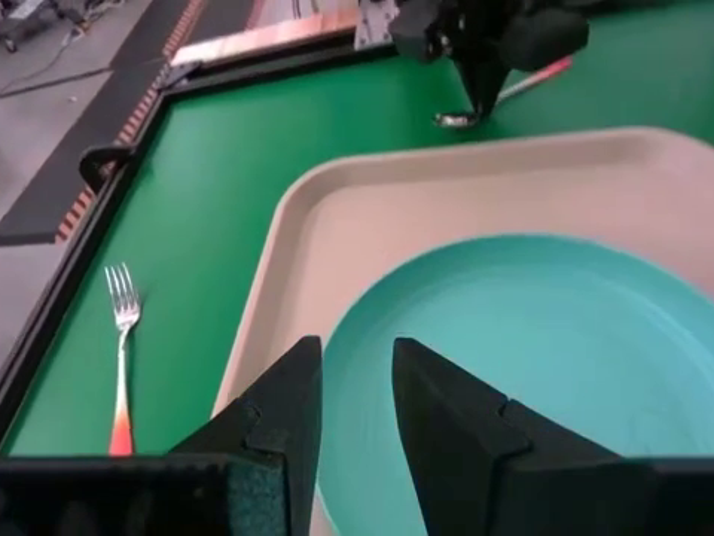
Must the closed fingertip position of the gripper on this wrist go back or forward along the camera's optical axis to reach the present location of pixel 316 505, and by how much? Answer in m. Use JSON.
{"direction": "forward", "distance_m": 0.176}

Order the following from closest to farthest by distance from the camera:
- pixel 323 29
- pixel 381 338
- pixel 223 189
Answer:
1. pixel 381 338
2. pixel 223 189
3. pixel 323 29

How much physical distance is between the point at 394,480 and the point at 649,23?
62.8cm

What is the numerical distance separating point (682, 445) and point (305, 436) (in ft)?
0.952

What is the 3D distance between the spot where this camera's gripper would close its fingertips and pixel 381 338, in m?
0.254

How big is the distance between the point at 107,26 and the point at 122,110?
5.246 feet

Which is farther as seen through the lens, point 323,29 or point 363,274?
point 323,29

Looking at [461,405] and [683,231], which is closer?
[461,405]

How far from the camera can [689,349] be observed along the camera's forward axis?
1.025ft

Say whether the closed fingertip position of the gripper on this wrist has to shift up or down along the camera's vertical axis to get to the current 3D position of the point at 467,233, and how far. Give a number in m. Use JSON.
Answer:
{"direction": "up", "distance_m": 0.052}

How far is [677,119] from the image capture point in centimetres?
50.2

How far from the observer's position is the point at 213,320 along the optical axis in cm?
44.8

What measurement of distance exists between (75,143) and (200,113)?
271.4 centimetres

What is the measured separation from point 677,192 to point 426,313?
25.0 centimetres

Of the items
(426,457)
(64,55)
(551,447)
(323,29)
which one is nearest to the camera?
(551,447)

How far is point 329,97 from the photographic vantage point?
0.661 metres

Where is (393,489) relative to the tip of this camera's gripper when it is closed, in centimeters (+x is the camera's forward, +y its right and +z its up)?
(17.2, 2.0, -10.9)

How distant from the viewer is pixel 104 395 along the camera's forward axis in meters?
0.411

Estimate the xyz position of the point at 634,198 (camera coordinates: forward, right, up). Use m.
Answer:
(0.437, 0.239, 0.060)

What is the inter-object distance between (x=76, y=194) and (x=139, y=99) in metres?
0.873

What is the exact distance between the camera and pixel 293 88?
698mm

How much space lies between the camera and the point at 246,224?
1.749 ft

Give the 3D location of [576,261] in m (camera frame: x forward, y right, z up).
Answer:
(0.371, 0.161, 0.005)

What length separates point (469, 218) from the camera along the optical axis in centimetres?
46.1

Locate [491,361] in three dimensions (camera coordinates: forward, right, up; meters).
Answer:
(0.338, 0.091, -0.064)

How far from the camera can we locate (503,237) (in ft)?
1.246

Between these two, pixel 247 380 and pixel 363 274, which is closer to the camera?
pixel 247 380
